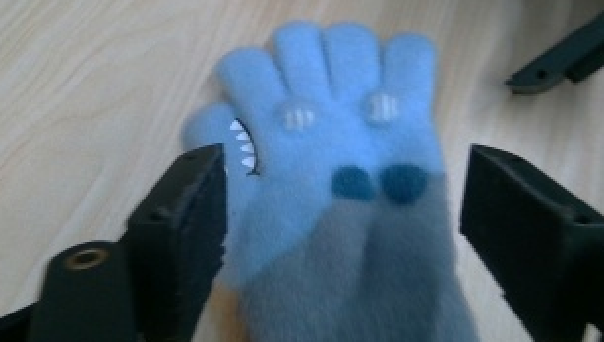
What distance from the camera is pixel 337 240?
4.05 inches

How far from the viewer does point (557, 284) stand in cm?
6.9

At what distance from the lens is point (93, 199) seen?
0.141 metres

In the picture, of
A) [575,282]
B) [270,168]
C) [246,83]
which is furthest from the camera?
[246,83]

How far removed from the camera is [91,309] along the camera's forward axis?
5.7 centimetres

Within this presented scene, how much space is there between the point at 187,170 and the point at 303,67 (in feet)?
0.274

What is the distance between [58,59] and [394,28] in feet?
0.436

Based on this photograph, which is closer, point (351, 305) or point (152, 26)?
point (351, 305)

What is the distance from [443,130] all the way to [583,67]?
53 millimetres

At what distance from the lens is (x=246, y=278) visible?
4.09 inches

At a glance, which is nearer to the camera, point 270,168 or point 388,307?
point 388,307

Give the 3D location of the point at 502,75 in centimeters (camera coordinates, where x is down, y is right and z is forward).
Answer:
(-3.9, 8.3, 17.3)

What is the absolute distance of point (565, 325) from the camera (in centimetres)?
7.1

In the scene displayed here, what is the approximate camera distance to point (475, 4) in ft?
0.609

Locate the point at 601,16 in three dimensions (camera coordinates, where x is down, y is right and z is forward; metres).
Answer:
(-0.052, 0.101, 0.139)

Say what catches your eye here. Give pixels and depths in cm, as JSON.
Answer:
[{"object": "glove", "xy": [335, 150], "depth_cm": 14.0}]

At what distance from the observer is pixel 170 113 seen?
155 millimetres
